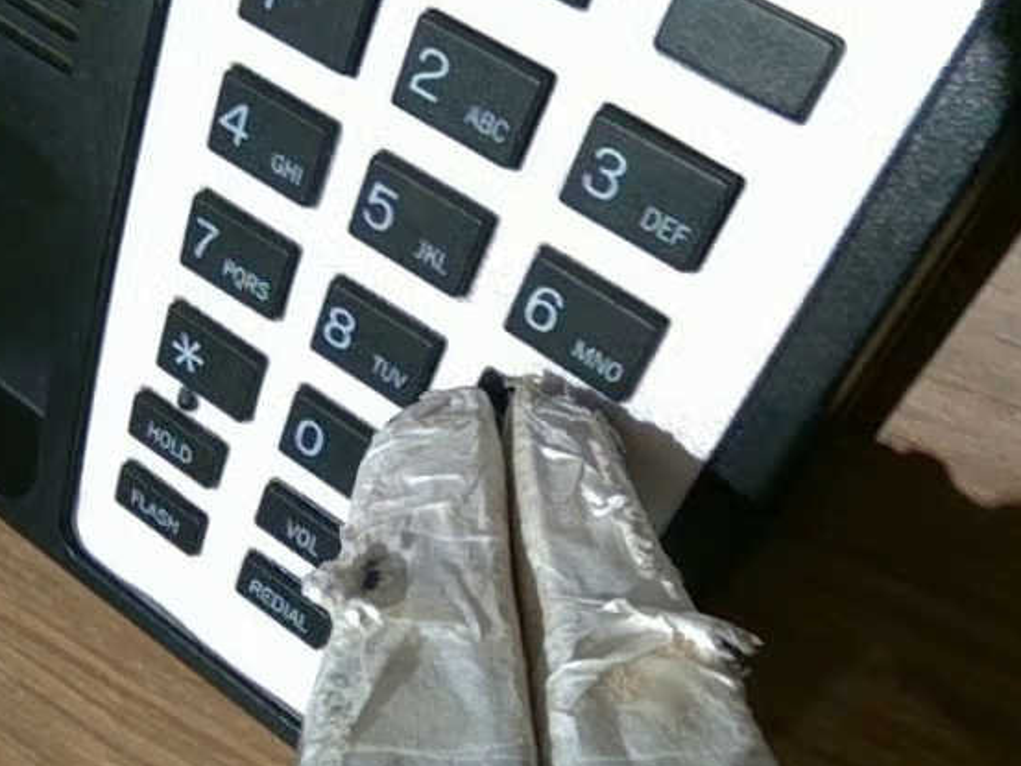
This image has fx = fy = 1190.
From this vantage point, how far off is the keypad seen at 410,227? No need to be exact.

12 cm

